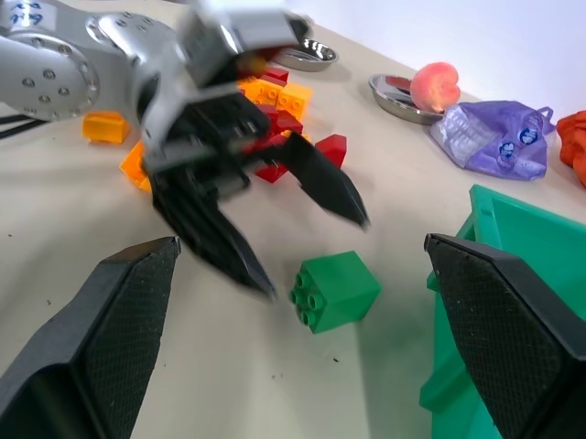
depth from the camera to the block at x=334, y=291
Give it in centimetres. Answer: 20.6
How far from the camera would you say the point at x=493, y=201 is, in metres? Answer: 0.222
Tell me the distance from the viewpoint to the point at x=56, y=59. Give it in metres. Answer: 0.190
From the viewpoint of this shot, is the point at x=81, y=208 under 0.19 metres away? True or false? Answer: False
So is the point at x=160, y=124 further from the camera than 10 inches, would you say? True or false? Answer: False
